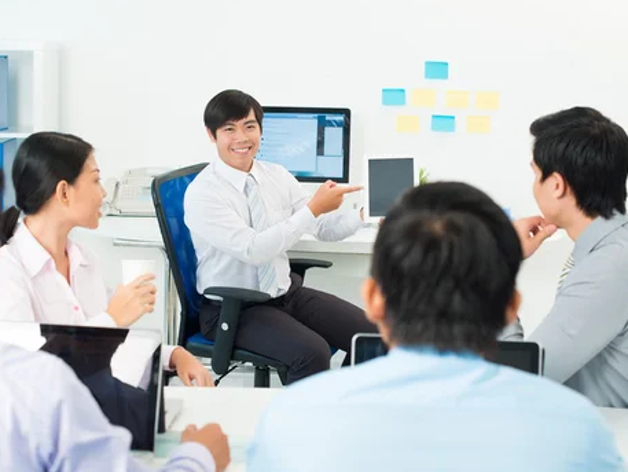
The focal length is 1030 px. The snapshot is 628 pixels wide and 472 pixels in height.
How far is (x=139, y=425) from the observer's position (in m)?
1.76

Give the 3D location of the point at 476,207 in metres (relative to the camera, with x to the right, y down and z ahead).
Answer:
(0.18, -0.03, 1.15)

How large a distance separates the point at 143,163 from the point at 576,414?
3.60 m

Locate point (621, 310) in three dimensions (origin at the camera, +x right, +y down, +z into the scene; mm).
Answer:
(616, 149, 2079)

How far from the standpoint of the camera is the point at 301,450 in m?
1.12

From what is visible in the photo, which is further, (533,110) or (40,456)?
(533,110)

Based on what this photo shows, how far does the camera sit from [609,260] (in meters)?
2.10

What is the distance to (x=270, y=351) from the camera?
3.14 metres

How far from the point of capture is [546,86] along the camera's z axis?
14.3ft

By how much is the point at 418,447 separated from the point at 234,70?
352 centimetres

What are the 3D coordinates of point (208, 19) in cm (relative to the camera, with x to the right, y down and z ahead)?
(-46, -93, 444)

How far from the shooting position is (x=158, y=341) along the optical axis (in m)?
1.71

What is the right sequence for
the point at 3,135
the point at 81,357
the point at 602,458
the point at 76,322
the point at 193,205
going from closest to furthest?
1. the point at 602,458
2. the point at 81,357
3. the point at 76,322
4. the point at 193,205
5. the point at 3,135

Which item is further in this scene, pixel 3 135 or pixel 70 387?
pixel 3 135

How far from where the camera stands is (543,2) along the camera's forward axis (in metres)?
4.33

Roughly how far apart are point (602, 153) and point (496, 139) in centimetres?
223

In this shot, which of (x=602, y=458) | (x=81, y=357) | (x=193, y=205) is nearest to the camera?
(x=602, y=458)

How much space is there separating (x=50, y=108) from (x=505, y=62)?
6.41 feet

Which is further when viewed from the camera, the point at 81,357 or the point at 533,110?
the point at 533,110

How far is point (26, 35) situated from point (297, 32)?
1.20 meters

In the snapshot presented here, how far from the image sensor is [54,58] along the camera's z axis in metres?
4.44

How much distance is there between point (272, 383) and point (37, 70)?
1.67 meters

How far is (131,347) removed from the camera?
1700 mm
